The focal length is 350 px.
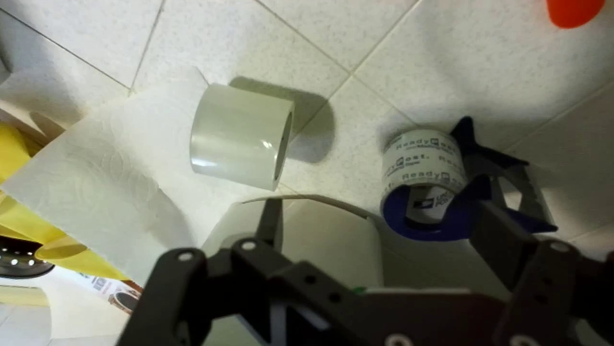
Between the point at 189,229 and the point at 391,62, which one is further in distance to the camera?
the point at 189,229

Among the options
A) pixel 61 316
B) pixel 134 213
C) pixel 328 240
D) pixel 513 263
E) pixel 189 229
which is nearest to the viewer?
pixel 513 263

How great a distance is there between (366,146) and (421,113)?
4.4cm

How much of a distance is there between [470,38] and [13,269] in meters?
0.436

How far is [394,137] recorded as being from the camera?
0.777ft

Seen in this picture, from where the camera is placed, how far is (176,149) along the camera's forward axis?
27.5 cm

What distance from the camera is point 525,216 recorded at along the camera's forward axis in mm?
194

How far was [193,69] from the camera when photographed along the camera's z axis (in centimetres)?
22.7

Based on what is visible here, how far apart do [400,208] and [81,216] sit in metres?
0.232

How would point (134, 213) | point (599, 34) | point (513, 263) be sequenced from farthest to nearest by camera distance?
point (134, 213)
point (599, 34)
point (513, 263)

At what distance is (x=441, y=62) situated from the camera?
0.647ft

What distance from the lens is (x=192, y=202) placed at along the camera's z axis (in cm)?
31.8

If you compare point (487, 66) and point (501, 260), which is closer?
point (501, 260)

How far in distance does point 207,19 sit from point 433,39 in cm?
12.7

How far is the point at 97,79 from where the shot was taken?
0.803 feet

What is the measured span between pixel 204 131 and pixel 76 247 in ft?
0.729

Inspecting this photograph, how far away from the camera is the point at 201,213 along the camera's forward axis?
1.069ft

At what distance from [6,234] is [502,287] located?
460mm

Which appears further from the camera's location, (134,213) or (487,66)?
(134,213)

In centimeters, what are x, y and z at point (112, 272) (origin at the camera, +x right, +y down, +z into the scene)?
(-19.7, 9.7, 35.2)

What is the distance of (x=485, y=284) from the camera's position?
0.331 metres

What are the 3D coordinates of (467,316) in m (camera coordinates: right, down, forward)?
(0.039, 0.035, 0.087)

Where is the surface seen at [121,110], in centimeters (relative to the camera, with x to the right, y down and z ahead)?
(-13.9, -4.7, 25.9)
